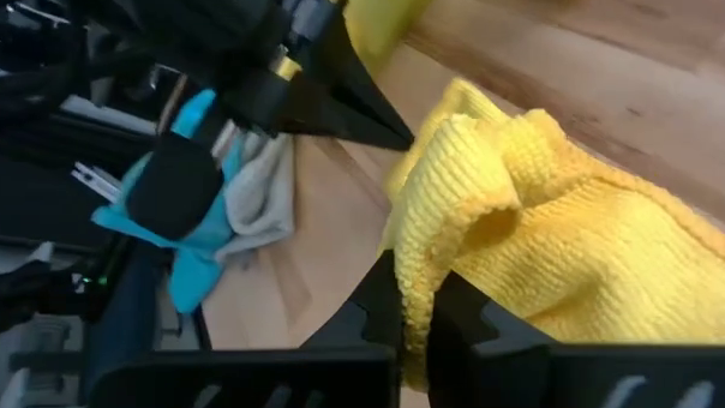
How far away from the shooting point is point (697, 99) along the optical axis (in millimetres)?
153

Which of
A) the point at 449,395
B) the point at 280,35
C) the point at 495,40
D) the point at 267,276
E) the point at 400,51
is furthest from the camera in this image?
the point at 267,276

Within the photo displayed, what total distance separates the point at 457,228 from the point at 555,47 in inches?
6.63

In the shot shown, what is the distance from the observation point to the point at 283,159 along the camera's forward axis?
0.343 m

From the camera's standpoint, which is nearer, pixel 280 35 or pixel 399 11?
pixel 280 35

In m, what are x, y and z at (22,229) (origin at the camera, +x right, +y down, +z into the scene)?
(-1.903, 0.143, 2.193)

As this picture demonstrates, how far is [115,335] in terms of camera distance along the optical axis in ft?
5.060

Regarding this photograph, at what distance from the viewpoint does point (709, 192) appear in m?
0.144

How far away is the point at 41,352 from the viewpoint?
1.724 meters

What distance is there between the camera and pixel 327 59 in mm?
166

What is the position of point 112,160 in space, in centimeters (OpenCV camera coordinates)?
(-32.9, -5.8, 51.3)

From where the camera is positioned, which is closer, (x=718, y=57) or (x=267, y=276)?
(x=718, y=57)

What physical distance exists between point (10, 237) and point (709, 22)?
9.539 feet

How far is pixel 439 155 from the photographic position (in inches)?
3.60

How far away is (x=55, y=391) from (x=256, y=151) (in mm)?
2015

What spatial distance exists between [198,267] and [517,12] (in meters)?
0.347

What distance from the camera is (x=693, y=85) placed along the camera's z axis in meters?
0.155

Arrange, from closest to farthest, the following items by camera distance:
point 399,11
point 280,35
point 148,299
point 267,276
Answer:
1. point 280,35
2. point 399,11
3. point 267,276
4. point 148,299

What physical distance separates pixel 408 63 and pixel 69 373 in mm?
2148

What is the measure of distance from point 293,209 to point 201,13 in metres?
0.214

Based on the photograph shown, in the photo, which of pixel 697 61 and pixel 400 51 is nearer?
pixel 697 61

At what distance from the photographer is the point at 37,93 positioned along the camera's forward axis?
0.431 m

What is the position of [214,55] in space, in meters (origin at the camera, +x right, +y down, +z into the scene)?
(-0.053, -0.054, 0.141)
